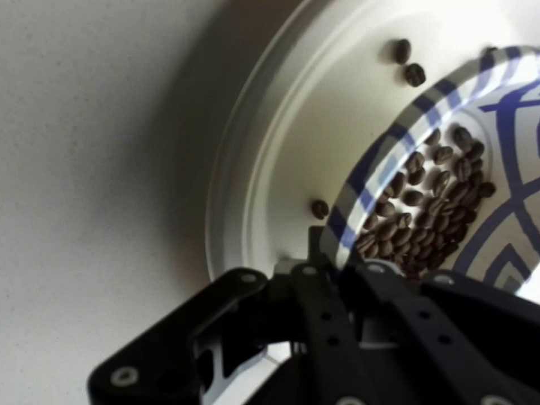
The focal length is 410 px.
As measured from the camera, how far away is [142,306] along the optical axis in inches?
6.89

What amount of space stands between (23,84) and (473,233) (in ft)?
0.670

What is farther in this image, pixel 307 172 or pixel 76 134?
pixel 307 172

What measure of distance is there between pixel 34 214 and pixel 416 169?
0.155 meters

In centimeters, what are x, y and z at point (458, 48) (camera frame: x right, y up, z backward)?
(8.3, 6.8, -18.7)

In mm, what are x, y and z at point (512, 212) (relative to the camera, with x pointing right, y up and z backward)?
(115, -5, -201)

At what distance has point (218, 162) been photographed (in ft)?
0.524

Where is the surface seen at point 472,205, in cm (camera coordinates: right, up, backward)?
(9.9, -0.2, -20.6)

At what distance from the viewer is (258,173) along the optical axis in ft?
0.550

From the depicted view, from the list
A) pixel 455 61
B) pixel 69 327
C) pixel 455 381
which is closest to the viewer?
pixel 455 381

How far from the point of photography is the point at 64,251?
0.148 meters

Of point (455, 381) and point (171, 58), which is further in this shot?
point (171, 58)

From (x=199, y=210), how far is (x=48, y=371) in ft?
0.304

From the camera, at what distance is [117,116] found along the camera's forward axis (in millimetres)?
137

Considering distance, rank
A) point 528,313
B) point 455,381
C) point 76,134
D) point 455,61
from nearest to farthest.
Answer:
point 455,381 → point 528,313 → point 76,134 → point 455,61

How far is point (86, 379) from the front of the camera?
178mm

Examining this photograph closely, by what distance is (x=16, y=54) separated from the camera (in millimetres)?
116

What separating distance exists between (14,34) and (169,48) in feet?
0.145

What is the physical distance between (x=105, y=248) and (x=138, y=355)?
0.076 metres

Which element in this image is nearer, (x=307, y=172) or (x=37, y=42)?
(x=37, y=42)

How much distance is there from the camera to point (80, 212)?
145mm

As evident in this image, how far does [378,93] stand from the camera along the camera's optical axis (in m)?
0.180

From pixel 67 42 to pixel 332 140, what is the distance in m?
0.108
